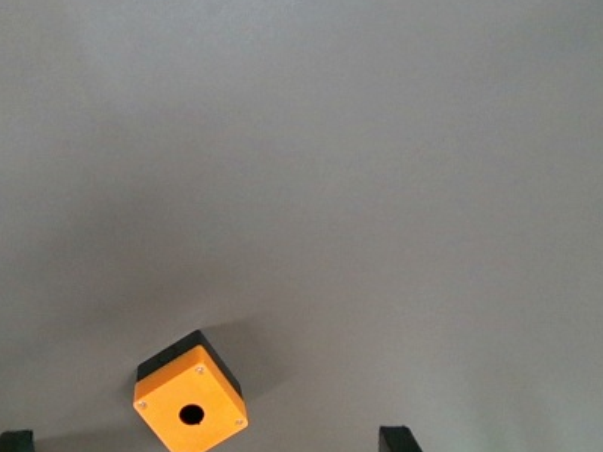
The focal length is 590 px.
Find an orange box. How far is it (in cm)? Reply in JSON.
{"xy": [189, 399], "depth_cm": 49.8}
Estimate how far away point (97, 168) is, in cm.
49.5
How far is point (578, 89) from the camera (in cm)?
52.1
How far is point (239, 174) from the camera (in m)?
0.510
